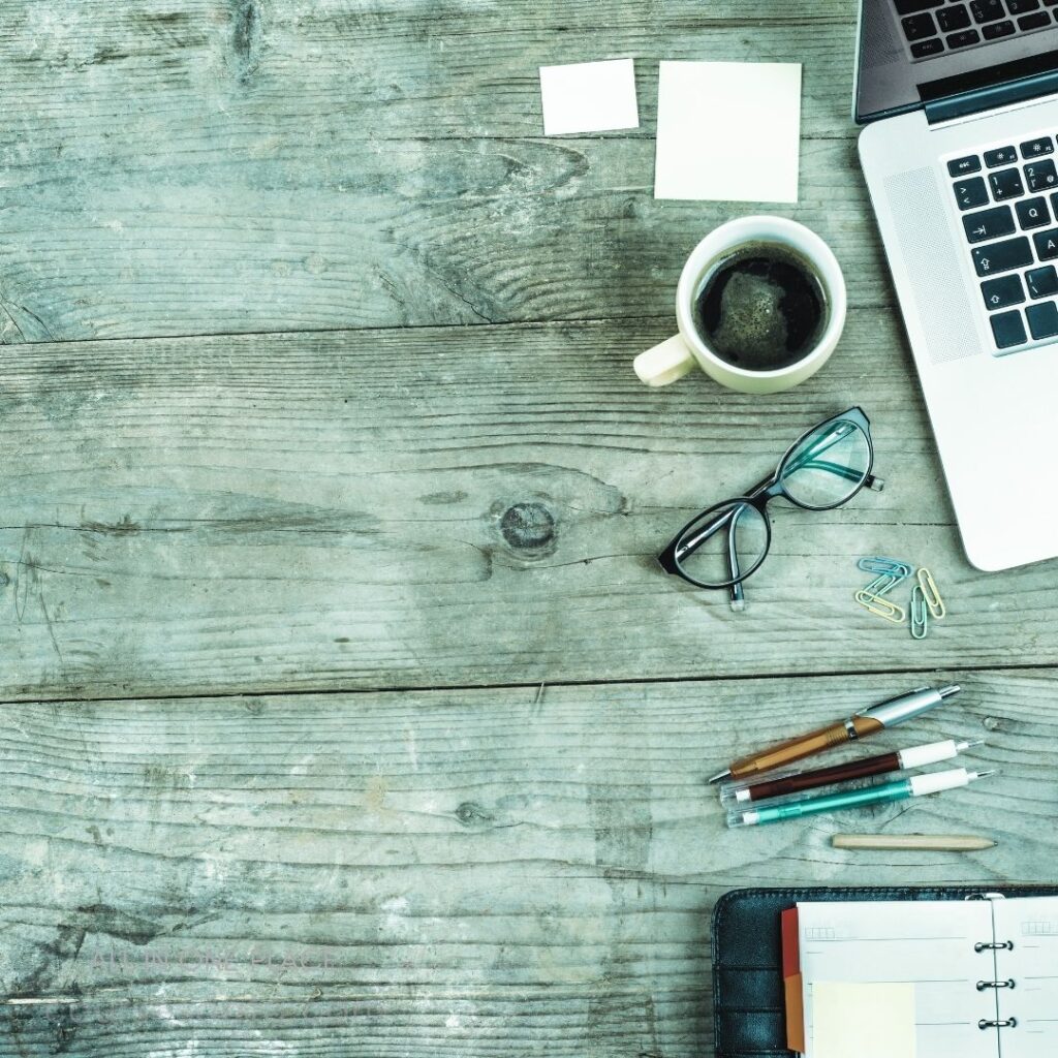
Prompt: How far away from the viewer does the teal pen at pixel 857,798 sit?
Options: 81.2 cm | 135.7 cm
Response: 81.2 cm

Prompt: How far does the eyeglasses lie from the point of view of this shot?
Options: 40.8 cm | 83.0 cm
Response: 83.0 cm

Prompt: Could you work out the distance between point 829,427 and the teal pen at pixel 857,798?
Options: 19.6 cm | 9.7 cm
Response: 19.6 cm

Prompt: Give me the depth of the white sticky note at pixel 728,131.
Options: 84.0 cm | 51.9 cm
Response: 84.0 cm

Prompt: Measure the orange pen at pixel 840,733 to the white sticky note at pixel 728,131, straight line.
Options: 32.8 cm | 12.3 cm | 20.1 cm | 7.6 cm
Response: 32.8 cm

